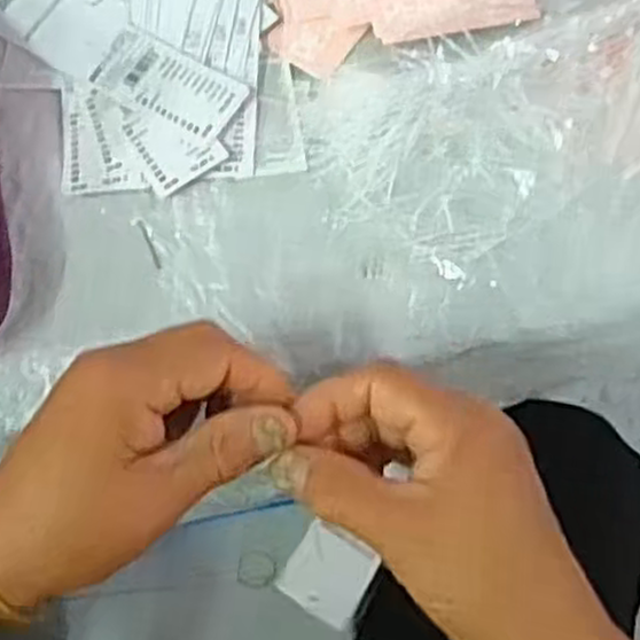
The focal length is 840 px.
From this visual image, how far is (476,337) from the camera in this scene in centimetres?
43.8

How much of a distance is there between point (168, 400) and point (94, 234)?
15.6cm

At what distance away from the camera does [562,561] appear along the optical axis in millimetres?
325

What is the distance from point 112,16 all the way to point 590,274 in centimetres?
30.5

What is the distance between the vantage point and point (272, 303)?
16.80 inches

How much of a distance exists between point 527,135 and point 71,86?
0.256 metres

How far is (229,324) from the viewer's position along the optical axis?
16.58 inches

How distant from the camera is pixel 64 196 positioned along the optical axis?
445 millimetres

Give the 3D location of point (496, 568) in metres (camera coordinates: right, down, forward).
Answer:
(0.061, 0.084, 0.317)

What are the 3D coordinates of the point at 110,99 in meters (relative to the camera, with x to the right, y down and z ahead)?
(-0.120, -0.127, 0.461)

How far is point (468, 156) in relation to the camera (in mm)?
436

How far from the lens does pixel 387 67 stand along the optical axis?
0.445 m

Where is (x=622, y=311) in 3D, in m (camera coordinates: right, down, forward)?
(0.153, -0.007, 0.442)

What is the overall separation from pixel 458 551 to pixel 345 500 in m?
0.043

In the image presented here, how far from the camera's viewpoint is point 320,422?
0.340 meters

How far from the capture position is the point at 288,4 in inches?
18.90

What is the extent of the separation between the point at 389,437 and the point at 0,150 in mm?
268

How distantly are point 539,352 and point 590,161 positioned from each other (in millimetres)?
105
